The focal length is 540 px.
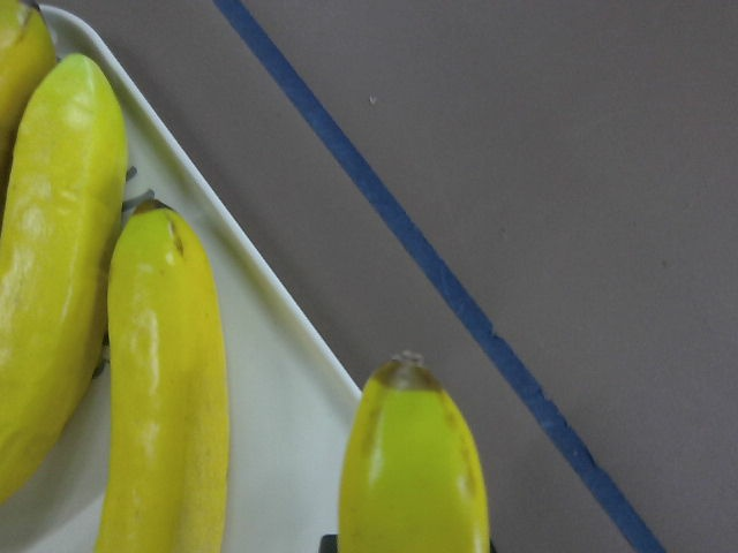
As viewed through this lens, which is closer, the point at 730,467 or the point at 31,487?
the point at 31,487

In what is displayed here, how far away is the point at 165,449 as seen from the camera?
0.555 ft

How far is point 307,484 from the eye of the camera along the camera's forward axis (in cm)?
20.4

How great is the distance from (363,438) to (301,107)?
15.1cm

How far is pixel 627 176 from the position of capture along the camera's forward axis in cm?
23.6

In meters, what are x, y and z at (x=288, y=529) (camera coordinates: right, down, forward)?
(-0.030, 0.094, 0.201)

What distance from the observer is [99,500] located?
0.199 m

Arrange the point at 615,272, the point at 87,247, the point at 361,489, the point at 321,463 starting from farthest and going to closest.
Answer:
the point at 615,272 → the point at 321,463 → the point at 87,247 → the point at 361,489

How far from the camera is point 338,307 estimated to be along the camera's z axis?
0.715 ft

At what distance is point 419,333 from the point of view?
218mm

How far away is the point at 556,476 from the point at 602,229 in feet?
0.344

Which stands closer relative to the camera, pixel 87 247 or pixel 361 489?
pixel 361 489

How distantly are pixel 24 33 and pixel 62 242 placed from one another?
8.1 cm

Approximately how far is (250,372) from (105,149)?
0.098 m

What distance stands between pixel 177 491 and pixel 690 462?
19.8cm

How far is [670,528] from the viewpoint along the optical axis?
0.213 metres

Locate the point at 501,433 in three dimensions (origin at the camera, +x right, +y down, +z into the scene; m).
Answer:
(0.053, 0.062, 0.214)

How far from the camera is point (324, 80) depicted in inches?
9.17

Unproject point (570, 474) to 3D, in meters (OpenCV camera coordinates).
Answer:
(0.080, 0.078, 0.214)

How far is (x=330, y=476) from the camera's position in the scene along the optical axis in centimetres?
20.5

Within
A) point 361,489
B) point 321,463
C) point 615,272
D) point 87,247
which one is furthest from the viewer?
point 615,272

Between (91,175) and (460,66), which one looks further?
(460,66)

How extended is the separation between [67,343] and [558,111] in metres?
0.217
